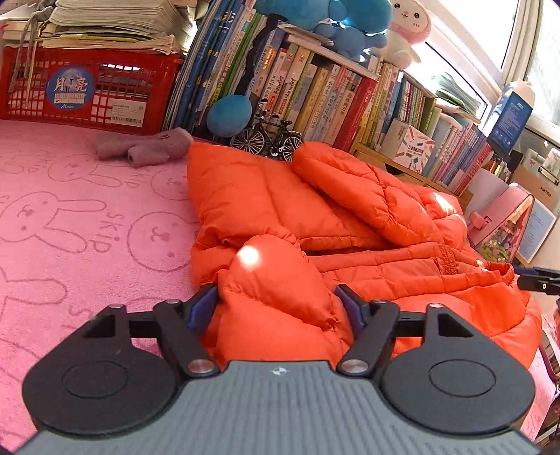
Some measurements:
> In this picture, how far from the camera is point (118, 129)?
34.8 cm
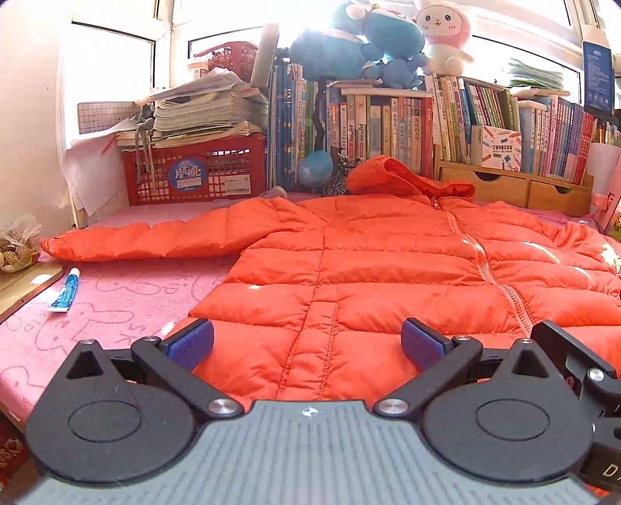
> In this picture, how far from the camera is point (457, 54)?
51.6 cm
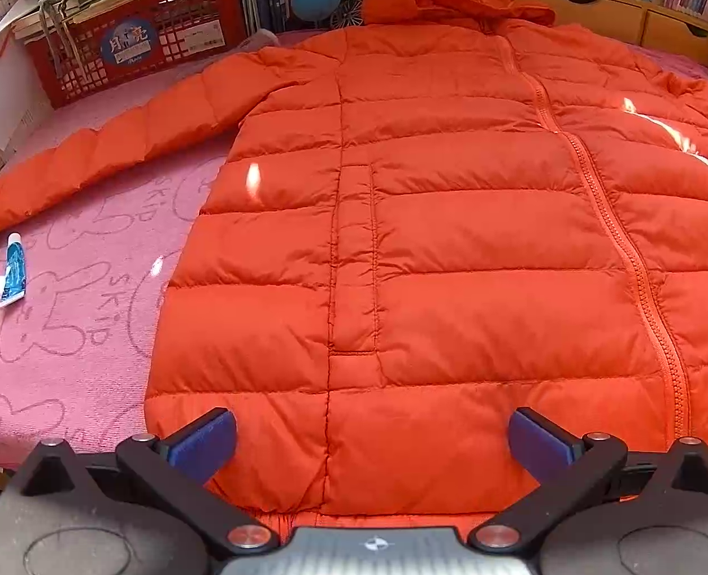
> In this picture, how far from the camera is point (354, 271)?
19.7 cm
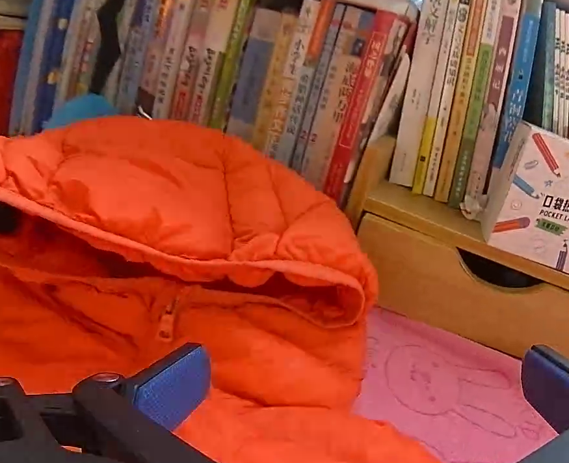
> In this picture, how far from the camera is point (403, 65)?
37.4 cm
